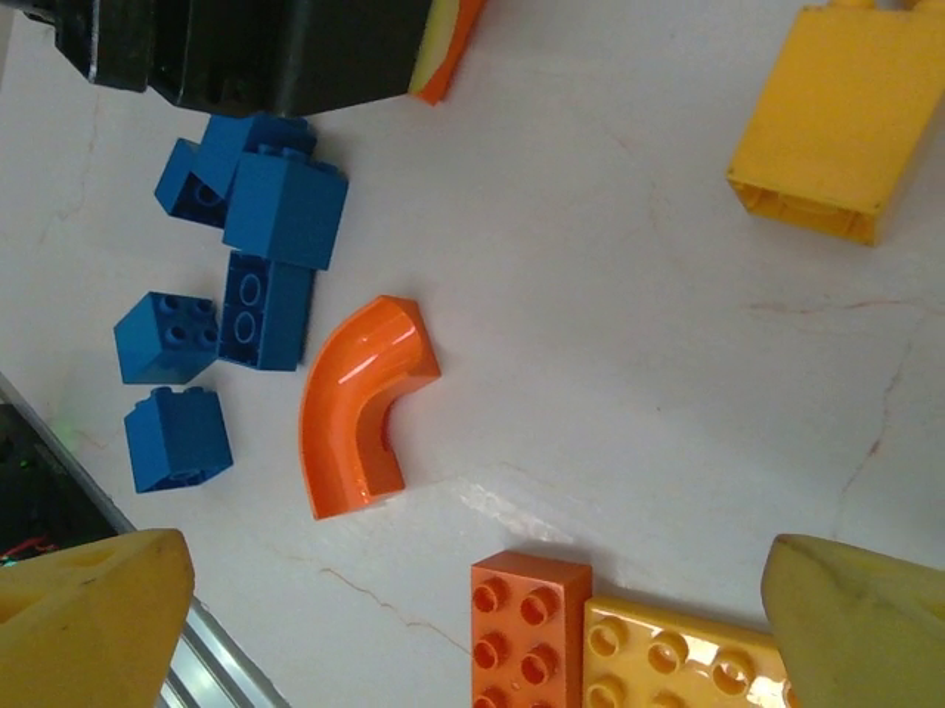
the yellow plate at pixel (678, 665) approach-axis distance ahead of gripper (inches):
1.0
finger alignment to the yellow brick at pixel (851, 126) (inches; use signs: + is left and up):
-3.0, 2.4
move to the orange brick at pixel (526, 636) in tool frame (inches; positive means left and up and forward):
-0.6, -2.9, 1.7
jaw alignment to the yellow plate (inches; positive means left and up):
-2.0, -2.5
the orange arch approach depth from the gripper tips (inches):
4.3
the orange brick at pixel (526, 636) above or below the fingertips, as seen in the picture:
below
